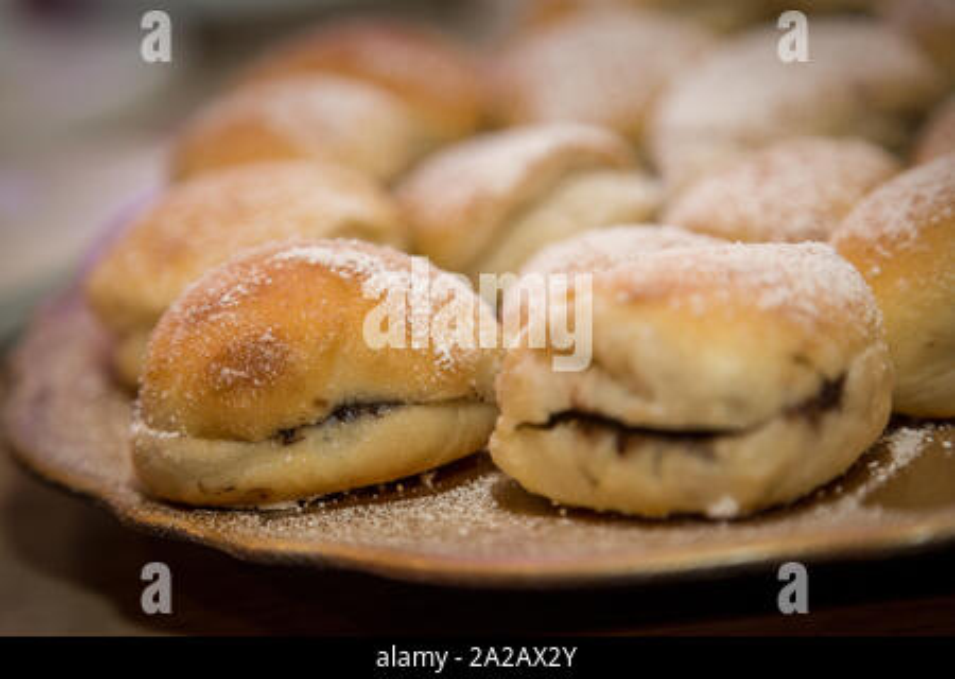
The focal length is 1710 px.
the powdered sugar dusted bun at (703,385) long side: 7.0cm
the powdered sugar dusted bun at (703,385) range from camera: 28.5cm
